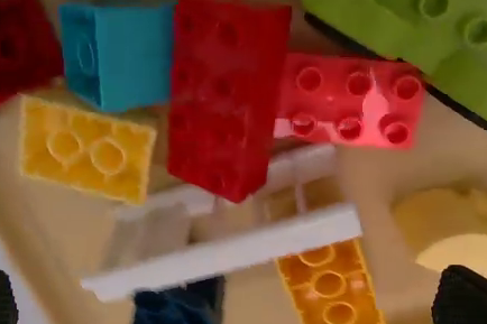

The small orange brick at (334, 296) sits 169 mm from the camera.
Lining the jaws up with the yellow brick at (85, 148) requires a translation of 49 mm left and 1 mm up.
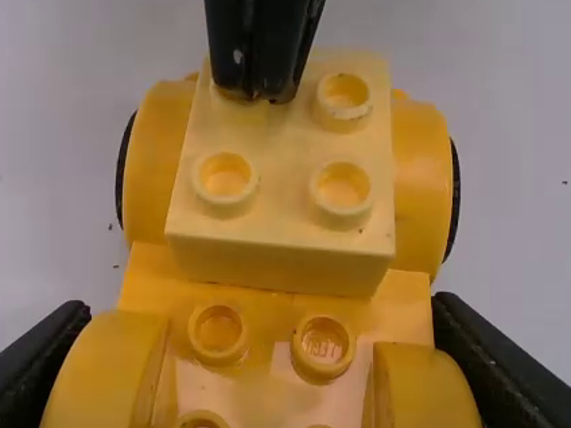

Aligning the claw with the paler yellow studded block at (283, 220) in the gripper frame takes 3 mm right and 31 mm up.
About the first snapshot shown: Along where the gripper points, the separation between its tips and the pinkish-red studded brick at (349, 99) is 69 mm.
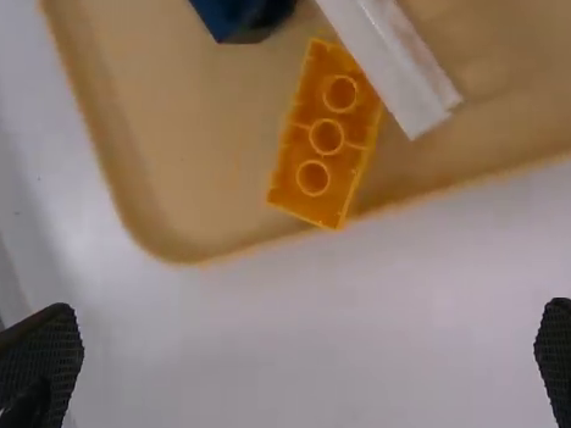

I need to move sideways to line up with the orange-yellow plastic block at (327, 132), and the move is 7 mm right.
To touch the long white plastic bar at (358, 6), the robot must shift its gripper 15 mm right, 50 mm up and 81 mm forward.
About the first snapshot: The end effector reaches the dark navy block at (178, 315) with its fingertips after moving 17 mm left, 59 mm down and 45 mm forward.
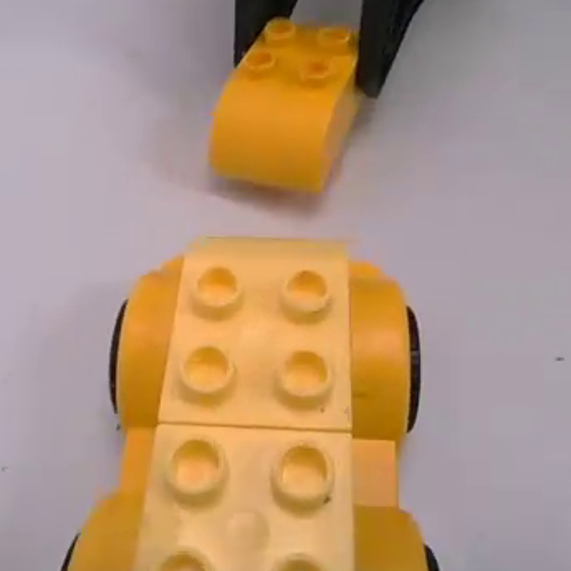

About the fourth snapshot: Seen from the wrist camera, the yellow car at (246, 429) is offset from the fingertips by 4 mm left.
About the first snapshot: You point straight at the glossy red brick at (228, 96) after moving 1 mm right and 24 mm up.
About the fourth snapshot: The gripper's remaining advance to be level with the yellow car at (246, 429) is 8 mm.
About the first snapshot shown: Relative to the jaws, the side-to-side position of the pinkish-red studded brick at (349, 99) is 42 mm right.
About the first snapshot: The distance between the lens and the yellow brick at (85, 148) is 154 mm.
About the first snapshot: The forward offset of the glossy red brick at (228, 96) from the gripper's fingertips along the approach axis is 56 mm.
